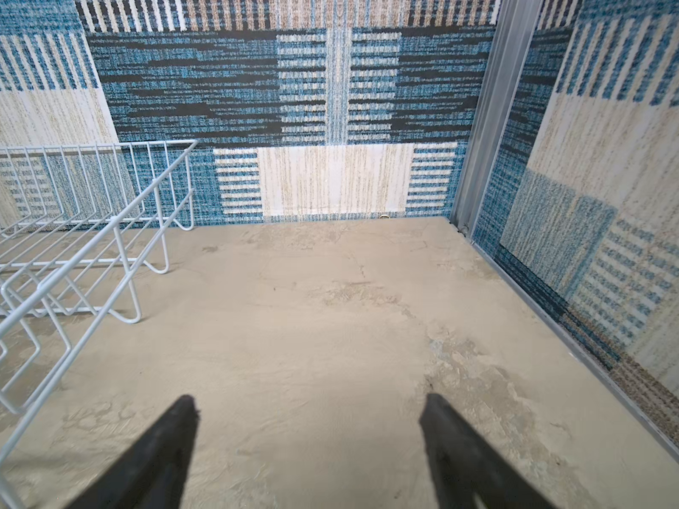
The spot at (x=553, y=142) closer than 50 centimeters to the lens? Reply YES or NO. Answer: YES
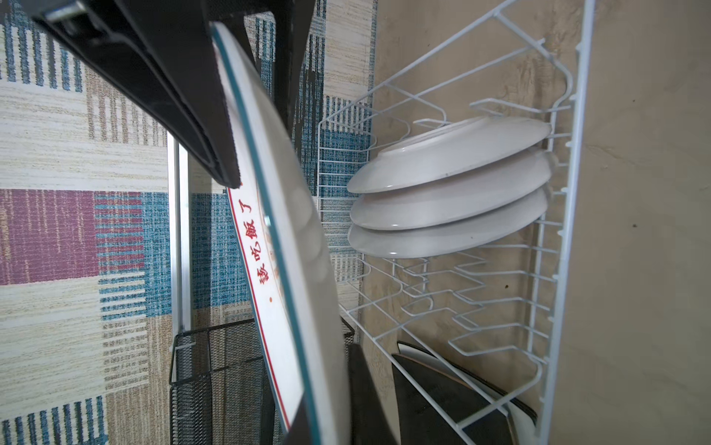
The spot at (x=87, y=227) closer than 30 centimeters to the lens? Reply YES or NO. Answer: NO
